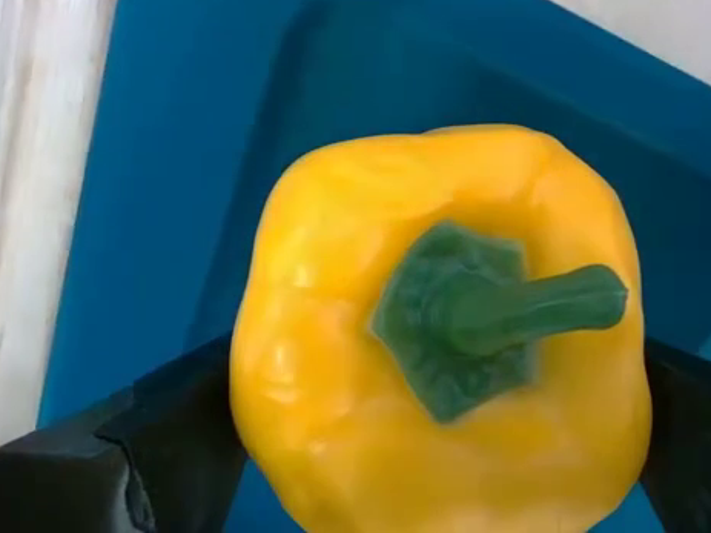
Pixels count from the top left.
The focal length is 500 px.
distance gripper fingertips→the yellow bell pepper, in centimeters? 4.1 cm
